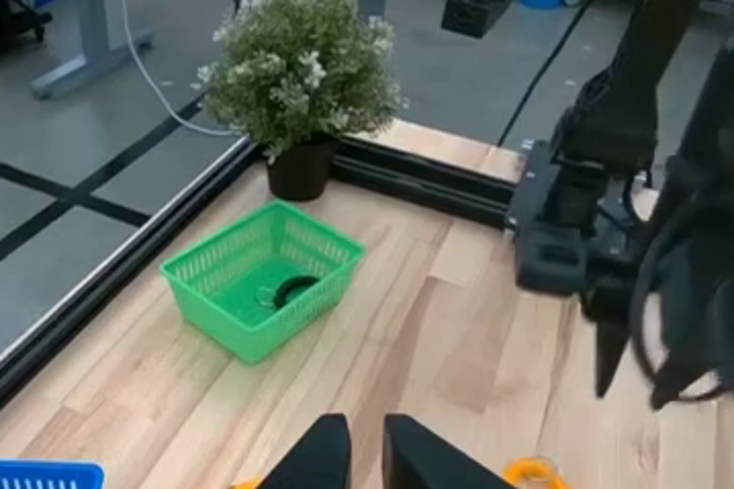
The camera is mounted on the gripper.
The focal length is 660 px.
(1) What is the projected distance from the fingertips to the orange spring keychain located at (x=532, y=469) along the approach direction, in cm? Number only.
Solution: 34.3
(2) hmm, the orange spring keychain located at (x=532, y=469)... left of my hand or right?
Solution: right
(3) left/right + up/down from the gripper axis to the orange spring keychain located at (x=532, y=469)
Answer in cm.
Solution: right 16.0 / down 21.4
